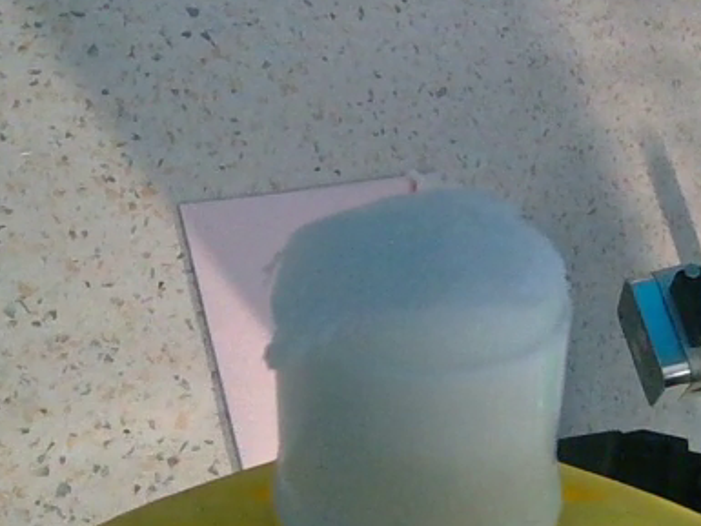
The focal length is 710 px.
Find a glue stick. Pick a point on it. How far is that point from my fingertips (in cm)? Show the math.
Where the fingertips would meet: pixel (410, 497), depth ≈ 9.3 cm
Glue stick: pixel (423, 303), depth ≈ 4.9 cm
Ahead = object depth - fingertip depth = 4.9 - 9.3 = -4.4 cm
Right of the fingertips ≈ 0.0 cm
Down from the fingertips ≈ -3.0 cm
Total distance = √(ahead² + right² + down²) = √((-4.4)² + 0.0² + (-3.0)²) = 5.3 cm
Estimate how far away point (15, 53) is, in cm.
19.7
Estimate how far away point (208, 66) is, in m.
0.23
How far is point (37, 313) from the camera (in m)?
0.19
